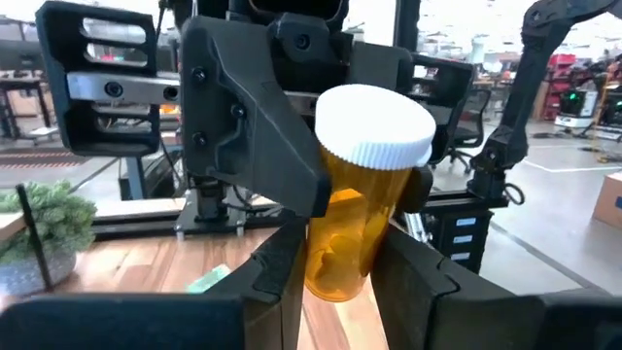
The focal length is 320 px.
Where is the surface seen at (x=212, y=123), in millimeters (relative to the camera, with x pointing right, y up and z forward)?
(-40, 21, 125)

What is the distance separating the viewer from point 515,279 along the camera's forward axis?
1.880 m

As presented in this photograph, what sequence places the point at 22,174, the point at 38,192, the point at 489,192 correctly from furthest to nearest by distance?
the point at 22,174, the point at 489,192, the point at 38,192

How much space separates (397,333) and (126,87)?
0.130 m

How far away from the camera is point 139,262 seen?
50.5 cm

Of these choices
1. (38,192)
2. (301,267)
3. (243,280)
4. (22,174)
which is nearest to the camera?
(243,280)

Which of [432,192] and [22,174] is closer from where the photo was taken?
[432,192]

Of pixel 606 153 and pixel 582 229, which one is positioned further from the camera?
pixel 606 153

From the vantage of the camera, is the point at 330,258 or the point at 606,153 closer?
the point at 330,258

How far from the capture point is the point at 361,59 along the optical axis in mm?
125

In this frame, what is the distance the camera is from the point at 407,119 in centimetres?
7.6

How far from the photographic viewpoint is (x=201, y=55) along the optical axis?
11.3cm

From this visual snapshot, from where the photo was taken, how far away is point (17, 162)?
12.391 feet

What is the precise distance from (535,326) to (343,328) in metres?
0.375

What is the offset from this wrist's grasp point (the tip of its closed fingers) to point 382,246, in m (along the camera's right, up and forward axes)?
(0.009, 0.000, -0.022)

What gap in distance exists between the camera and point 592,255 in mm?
2147

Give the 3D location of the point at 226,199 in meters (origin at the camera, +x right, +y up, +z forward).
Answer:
(-0.167, -0.042, 0.608)

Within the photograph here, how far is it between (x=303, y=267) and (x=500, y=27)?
5.155m

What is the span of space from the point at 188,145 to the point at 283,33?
62 millimetres

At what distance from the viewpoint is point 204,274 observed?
47.4 cm

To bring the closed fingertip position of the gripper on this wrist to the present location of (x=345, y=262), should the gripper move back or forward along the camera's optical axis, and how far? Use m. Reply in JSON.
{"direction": "back", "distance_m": 0.020}

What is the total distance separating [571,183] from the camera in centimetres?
351.2

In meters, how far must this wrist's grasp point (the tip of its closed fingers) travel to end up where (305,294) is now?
0.353

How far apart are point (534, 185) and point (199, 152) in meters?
4.159

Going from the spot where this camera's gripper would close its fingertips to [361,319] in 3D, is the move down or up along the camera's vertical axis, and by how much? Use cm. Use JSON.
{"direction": "down", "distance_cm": 15.7}

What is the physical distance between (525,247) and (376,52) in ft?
8.632

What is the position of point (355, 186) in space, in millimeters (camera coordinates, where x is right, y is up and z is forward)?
(10, -2, 76)
